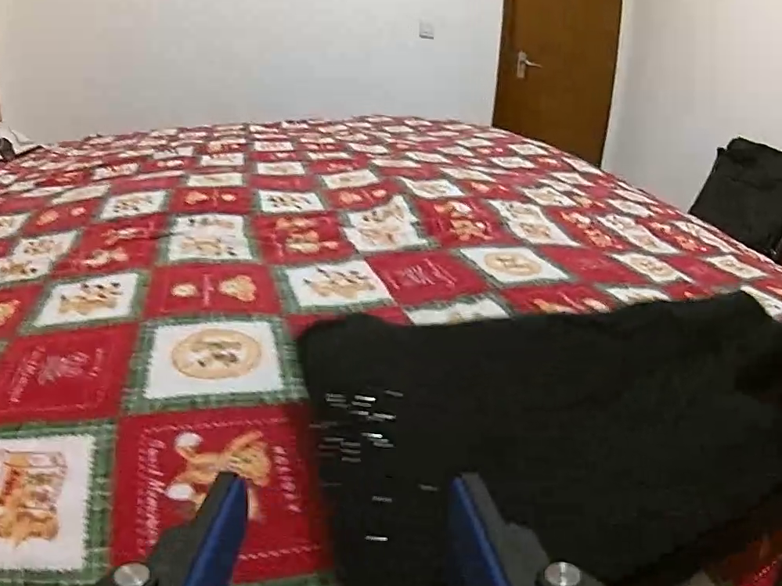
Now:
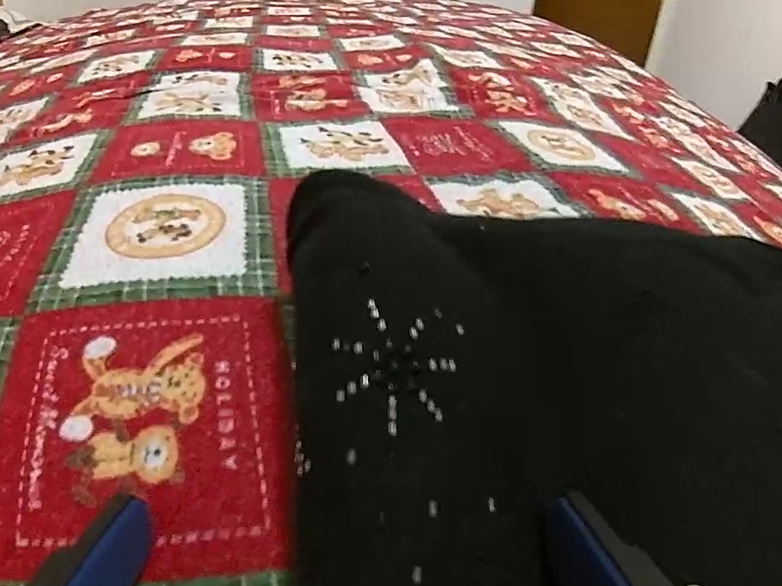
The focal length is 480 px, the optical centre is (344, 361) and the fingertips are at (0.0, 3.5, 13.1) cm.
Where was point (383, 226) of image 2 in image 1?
[379, 354]
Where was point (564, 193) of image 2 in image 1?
[514, 306]
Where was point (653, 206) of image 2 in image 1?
[587, 304]
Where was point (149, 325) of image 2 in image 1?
[221, 424]
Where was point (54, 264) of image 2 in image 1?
[135, 380]
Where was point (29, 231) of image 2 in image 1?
[104, 353]
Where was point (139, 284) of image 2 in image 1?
[208, 396]
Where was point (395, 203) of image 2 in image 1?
[382, 332]
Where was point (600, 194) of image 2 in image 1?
[542, 302]
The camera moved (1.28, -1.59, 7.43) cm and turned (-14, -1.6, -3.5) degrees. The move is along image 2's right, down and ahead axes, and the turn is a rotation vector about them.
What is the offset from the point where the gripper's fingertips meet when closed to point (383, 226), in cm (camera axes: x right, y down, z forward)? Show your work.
Same point in image 1: (379, 354)
Lens distortion: too large to triangulate
Depth: about 14.2 cm
Right of the camera = (x - centre x) * depth / focal length = (383 - 344) * 14.2 / 480 = 1.2 cm
Down from the camera = (y - centre y) * depth / focal length = (226 - 361) * 14.2 / 480 = -4.0 cm
From the fingertips = (right, down, depth) - fingertips = (1.2, -4.0, 14.2) - (0.0, 3.5, 13.1) = (1.2, -7.5, 1.1) cm
Is that point where the fingertips would close? no
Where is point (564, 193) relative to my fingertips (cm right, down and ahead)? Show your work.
Same point in image 1: (514, 306)
Lens distortion: too large to triangulate
Depth: about 24.8 cm
Right of the camera: about 12.9 cm
Down from the camera: about -9.9 cm
From the fingertips = (right, down, depth) - fingertips = (12.9, -9.9, 24.8) - (0.0, 3.5, 13.1) = (12.9, -13.4, 11.7) cm
Is that point where the fingertips would close? no
